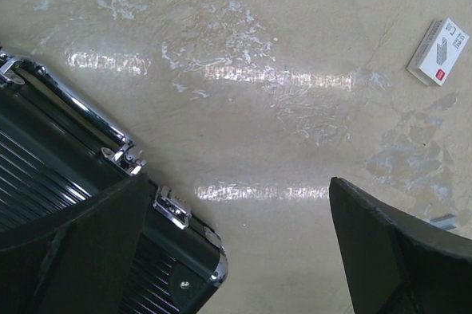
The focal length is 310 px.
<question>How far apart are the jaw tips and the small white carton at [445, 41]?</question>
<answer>~24.0 centimeters.</answer>
